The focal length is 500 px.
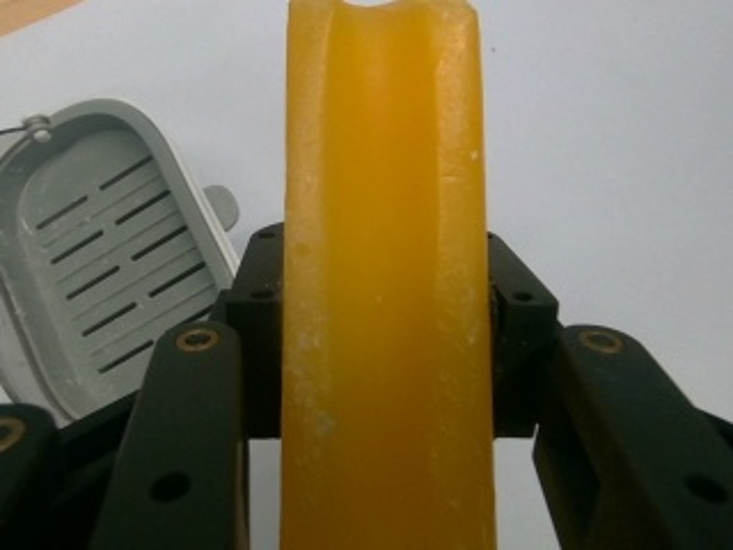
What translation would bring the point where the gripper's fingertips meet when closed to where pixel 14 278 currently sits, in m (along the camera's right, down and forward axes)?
(-0.136, 0.006, 0.078)

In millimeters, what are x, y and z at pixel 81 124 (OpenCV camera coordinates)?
(-114, -60, 191)

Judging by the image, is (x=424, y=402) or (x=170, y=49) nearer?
(x=424, y=402)

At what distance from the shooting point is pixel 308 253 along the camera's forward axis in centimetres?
7.7

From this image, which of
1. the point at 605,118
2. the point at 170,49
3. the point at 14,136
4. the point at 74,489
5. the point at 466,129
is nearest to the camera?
the point at 74,489

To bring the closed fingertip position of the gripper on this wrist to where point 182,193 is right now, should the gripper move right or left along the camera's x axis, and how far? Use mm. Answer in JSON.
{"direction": "left", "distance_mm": 67}

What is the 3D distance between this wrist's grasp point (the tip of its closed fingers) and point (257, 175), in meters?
0.15

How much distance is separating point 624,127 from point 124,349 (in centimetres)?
27.1

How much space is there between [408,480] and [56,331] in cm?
17.1

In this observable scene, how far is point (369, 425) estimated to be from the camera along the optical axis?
0.242 feet

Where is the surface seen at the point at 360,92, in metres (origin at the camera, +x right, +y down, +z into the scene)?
(-0.001, -0.030, 0.081)

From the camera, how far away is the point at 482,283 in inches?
3.11

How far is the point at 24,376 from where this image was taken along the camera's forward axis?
0.554ft

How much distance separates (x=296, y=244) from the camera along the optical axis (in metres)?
0.08

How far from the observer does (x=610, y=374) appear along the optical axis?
2.74 inches

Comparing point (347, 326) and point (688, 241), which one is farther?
point (688, 241)

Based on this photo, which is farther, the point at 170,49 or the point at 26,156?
the point at 170,49

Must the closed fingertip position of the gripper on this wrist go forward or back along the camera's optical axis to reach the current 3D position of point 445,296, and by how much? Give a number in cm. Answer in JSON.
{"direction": "back", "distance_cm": 3.1}

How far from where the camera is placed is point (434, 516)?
0.238 feet

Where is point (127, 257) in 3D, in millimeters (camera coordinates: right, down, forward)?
(-94, -7, 190)

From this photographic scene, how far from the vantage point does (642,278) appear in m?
0.26

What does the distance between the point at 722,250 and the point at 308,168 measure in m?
0.27

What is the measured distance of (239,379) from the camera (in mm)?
68

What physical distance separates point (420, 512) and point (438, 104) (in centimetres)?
6.3

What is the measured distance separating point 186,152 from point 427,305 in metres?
0.20

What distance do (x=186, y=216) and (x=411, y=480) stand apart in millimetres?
140

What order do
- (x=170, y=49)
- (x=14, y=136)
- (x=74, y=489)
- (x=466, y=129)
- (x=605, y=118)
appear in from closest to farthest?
(x=74, y=489)
(x=466, y=129)
(x=14, y=136)
(x=170, y=49)
(x=605, y=118)
